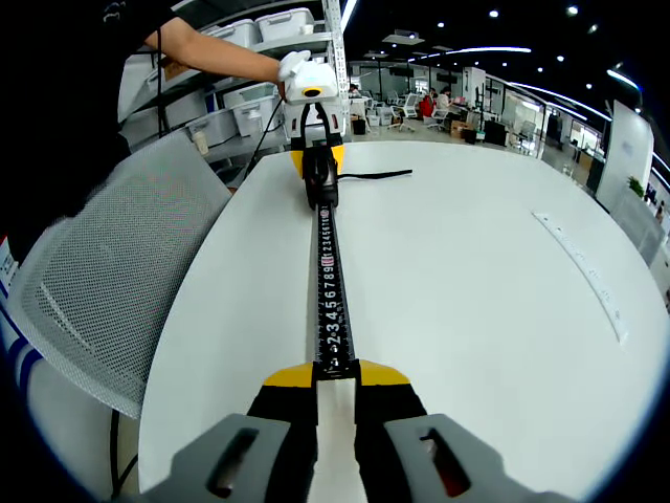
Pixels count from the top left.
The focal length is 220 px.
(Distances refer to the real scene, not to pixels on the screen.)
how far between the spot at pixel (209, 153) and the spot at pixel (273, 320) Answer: The distance is about 129.0 centimetres.
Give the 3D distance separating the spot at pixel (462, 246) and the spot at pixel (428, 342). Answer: I get 13.8 centimetres.
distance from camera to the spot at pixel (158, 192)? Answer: 25.2 centimetres from the camera.
